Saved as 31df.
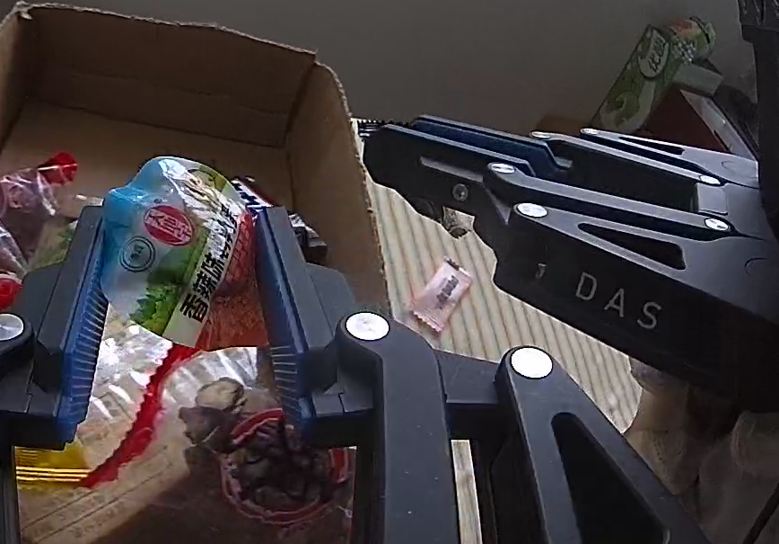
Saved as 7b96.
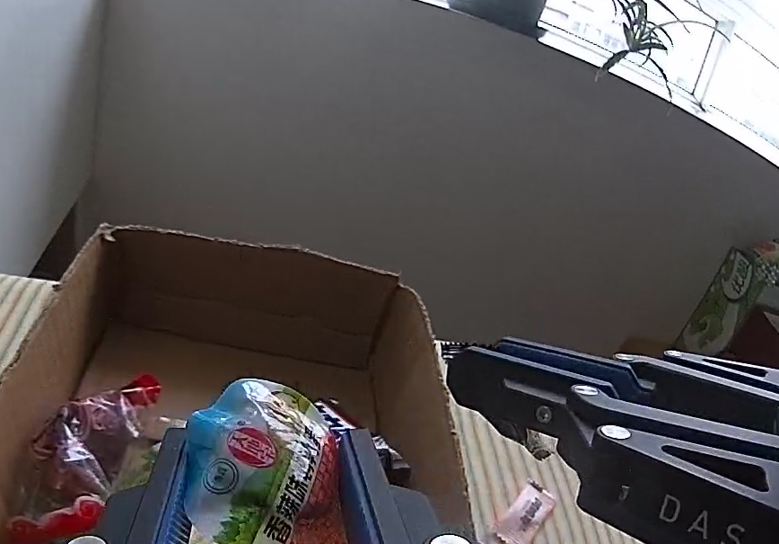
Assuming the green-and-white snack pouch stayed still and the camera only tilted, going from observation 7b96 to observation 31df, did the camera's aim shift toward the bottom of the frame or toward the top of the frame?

Toward the bottom of the frame

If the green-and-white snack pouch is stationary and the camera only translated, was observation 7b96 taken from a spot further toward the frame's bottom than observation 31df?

No

